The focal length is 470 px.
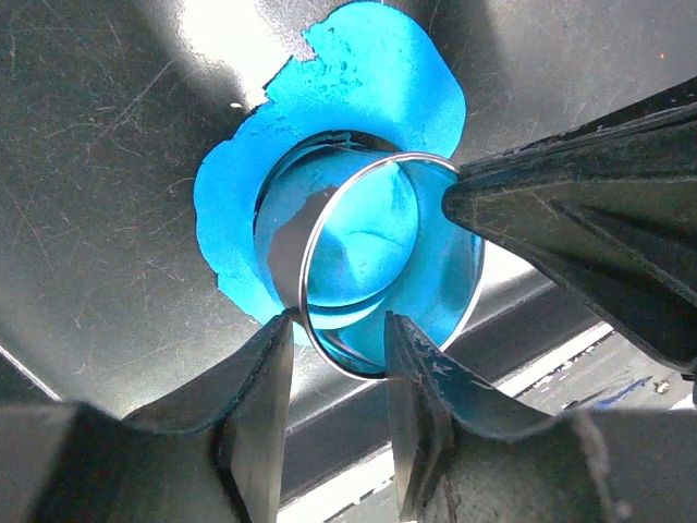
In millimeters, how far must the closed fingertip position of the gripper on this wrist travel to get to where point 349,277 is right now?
29

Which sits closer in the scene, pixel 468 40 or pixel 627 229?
pixel 627 229

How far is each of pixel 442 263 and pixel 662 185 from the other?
0.261 feet

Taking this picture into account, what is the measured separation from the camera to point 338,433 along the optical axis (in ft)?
0.702

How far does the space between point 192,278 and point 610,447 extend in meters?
0.146

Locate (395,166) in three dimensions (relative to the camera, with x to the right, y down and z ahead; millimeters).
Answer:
(16, -32, 160)

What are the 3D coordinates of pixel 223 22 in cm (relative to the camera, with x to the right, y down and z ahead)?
(-3.4, -6.5, 12.7)

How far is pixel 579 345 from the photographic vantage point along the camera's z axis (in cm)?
26.4

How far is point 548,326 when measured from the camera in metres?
0.226

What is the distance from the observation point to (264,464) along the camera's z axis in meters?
0.084

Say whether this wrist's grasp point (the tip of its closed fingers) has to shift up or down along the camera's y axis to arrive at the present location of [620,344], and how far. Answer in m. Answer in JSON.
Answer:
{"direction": "down", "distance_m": 0.030}

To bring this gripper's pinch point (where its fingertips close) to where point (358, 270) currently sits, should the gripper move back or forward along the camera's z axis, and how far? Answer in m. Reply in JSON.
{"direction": "forward", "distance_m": 0.026}

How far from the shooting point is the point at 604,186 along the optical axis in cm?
10.9

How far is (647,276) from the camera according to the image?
0.397 feet

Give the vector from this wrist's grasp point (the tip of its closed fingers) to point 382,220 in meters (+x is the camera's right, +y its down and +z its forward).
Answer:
(0.013, -0.035, 0.020)

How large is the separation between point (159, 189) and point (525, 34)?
0.132 meters

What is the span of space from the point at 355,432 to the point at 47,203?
0.503 ft

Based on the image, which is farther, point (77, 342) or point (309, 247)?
point (77, 342)

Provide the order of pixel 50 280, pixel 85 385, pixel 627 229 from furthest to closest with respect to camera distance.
pixel 85 385, pixel 50 280, pixel 627 229

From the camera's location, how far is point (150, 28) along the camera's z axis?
12.2cm

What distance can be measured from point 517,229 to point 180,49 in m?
0.106

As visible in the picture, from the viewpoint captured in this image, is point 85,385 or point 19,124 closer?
point 19,124

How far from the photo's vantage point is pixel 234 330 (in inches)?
6.88

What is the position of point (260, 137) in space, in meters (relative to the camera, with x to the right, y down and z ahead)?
(-0.027, -0.038, 0.145)

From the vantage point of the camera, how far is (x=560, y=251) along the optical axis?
0.432 ft

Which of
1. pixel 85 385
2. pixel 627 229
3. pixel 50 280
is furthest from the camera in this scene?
pixel 85 385

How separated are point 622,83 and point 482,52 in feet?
0.229
